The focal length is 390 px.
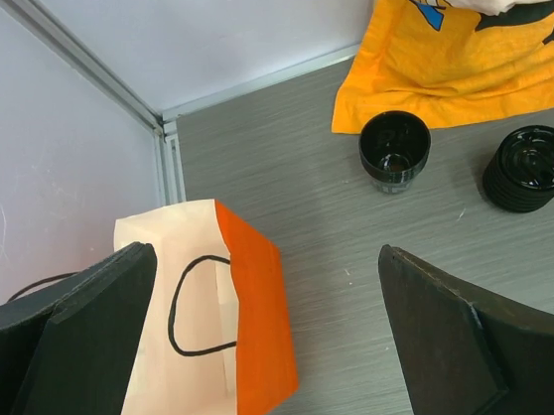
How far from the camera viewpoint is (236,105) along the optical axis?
733 mm

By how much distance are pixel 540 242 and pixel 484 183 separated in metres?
0.11

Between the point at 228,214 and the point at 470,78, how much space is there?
409 mm

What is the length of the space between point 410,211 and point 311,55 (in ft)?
1.14

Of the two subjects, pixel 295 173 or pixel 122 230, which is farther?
pixel 295 173

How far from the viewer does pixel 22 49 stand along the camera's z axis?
19.14 inches

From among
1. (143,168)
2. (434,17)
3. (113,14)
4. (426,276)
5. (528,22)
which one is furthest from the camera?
(143,168)

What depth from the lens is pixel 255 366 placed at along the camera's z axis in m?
0.38

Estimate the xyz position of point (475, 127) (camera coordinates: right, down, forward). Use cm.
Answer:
(30.9, -12.5, 60.5)

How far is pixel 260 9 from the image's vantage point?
0.61 meters

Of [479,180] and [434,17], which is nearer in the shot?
[434,17]

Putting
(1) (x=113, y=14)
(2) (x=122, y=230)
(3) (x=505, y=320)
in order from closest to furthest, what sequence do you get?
(3) (x=505, y=320) < (2) (x=122, y=230) < (1) (x=113, y=14)

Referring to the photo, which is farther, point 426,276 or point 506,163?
point 506,163

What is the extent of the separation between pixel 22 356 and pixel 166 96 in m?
0.74

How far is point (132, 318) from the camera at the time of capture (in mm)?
124

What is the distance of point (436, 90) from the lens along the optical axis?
59.7cm

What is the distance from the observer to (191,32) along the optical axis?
62.2 centimetres

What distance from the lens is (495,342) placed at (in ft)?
0.24

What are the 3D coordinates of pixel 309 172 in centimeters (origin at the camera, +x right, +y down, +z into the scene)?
(5.4, -5.9, 65.5)

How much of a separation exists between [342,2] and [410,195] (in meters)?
0.33

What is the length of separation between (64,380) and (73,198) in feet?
1.60

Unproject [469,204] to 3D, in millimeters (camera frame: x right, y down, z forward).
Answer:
(284, -5, 575)

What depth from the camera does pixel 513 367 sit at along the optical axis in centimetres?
6.8
